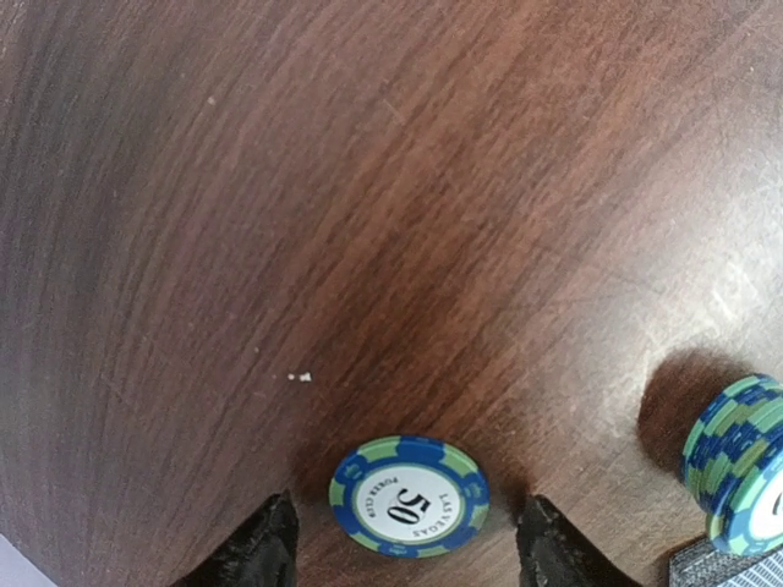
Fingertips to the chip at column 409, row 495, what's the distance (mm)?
7 mm

